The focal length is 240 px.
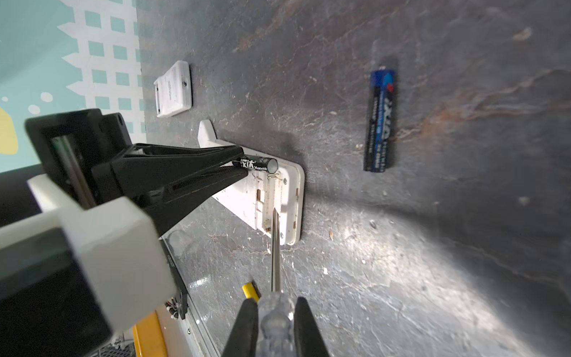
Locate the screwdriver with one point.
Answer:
(275, 248)

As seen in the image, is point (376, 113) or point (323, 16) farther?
point (323, 16)

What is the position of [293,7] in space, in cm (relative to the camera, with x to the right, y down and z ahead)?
(0.5, -10.2, 15.3)

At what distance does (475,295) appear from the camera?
0.313 ft

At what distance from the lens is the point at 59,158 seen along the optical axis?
11.8cm

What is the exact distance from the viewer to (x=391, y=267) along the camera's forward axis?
4.77 inches

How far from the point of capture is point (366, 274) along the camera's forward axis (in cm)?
13.3

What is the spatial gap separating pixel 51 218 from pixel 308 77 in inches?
5.34

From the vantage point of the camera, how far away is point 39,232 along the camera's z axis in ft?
0.21

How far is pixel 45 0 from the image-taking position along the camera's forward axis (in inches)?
19.94

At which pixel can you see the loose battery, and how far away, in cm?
(380,119), 10.8 cm

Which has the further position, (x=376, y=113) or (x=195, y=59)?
(x=195, y=59)

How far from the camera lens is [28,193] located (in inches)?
4.77

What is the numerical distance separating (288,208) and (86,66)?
27.72 inches

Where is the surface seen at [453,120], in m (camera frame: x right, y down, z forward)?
(0.064, -0.021, 0.095)

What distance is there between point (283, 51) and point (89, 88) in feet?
2.19

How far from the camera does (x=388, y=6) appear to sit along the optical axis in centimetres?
10.8

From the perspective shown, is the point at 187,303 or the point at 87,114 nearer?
the point at 87,114

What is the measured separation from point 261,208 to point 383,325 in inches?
3.96
